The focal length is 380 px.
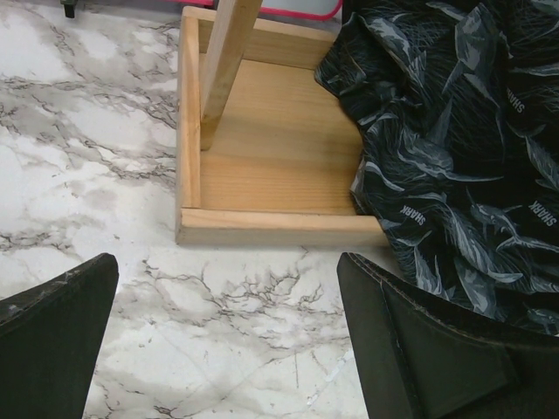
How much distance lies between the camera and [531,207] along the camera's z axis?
36.6 cm

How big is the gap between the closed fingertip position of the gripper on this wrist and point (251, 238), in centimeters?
19.3

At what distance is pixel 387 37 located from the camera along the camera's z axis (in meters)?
0.383

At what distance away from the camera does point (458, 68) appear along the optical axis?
375mm

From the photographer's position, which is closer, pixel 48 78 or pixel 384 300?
pixel 384 300

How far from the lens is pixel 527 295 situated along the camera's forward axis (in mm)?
391

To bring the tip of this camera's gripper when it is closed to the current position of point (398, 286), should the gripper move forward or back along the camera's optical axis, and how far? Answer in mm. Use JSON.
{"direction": "back", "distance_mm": 40}

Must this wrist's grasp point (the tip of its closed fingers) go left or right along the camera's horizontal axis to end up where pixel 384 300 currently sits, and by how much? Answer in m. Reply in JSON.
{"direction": "right", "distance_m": 0.048}

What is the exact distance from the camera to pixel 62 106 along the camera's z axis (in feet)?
1.141

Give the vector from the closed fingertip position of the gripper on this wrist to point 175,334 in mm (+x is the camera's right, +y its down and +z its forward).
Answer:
(-69, 86, 165)

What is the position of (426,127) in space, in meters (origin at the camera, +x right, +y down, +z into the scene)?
(0.151, -0.084, 0.403)

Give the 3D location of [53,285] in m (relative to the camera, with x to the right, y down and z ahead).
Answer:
(-0.064, 0.021, 0.100)

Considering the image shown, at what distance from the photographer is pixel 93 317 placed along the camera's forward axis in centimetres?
11.8

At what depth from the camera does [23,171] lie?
0.315 metres

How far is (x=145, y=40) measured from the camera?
407mm

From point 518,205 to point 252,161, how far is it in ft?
0.847

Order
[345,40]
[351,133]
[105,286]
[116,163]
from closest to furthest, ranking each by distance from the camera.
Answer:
[105,286]
[116,163]
[345,40]
[351,133]

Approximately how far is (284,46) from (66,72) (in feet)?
0.764

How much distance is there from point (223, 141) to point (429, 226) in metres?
0.218

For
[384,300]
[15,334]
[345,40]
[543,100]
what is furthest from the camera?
[345,40]

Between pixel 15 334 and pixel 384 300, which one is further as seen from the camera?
pixel 384 300

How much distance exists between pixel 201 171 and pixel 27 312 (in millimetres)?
294

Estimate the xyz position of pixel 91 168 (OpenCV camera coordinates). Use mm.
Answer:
(-176, -38, 337)

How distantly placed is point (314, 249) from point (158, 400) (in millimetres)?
197

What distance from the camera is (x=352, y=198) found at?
0.419 m

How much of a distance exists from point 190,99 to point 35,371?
0.946 feet

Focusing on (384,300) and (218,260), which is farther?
(218,260)
